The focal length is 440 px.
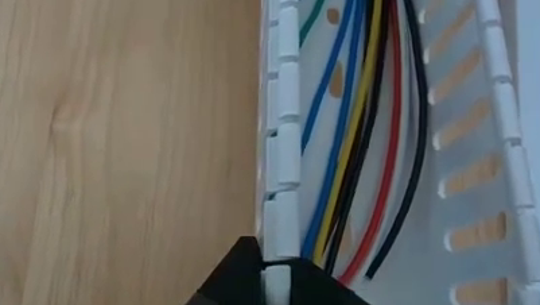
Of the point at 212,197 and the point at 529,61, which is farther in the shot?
the point at 529,61

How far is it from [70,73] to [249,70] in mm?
73

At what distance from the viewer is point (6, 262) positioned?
14.8cm

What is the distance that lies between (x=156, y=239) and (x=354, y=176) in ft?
0.259

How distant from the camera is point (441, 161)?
0.565ft

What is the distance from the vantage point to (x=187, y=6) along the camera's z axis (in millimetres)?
186

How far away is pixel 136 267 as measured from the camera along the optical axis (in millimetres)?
154

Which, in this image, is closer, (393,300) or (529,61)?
(393,300)

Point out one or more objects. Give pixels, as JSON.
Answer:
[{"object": "cables", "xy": [362, 91]}]

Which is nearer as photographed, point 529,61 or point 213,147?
point 213,147

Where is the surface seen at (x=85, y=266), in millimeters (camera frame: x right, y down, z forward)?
(-68, 42, 151)

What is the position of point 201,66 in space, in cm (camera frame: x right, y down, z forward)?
(-2.9, -3.5, 17.9)

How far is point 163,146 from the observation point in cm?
16.8

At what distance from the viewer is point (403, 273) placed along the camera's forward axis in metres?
0.166

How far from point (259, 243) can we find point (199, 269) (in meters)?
0.064

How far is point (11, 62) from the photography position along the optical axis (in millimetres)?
169

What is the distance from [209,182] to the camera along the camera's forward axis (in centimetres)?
16.6

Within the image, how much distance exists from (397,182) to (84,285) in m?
0.125
